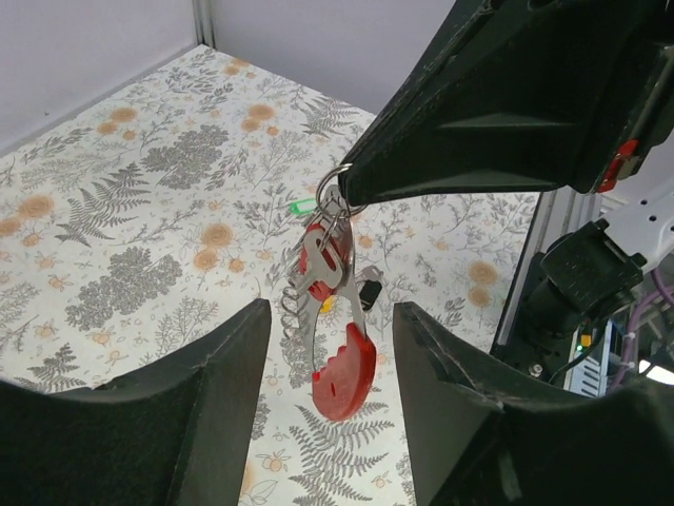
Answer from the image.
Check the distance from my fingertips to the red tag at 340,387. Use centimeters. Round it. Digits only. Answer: 5
